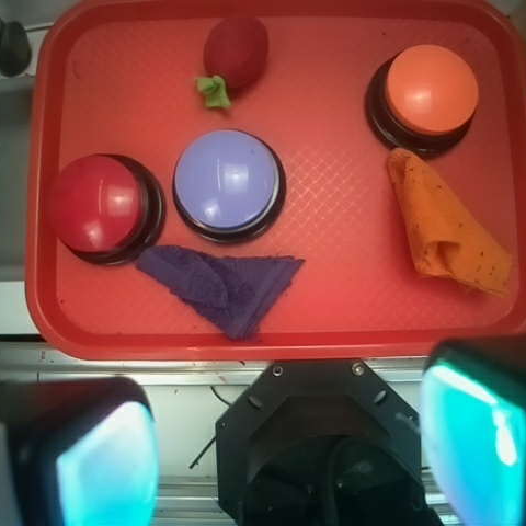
[request] distance from the orange button located at (429, 93) to the rag located at (444, 232)?
(a) 11.4 cm
(b) 20.2 cm
[reply] (a)
[request] Can I get the width of the orange button?
(a) 7.2 cm
(b) 15.0 cm
[reply] (a)
[request] What is the longest measurement of the rag?
(a) 18.1 cm
(b) 11.2 cm
(c) 7.0 cm
[reply] (b)
[request] Which is nearer to the camera, would you say: the orange button or the rag?
(a) the rag
(b) the orange button
[reply] (a)
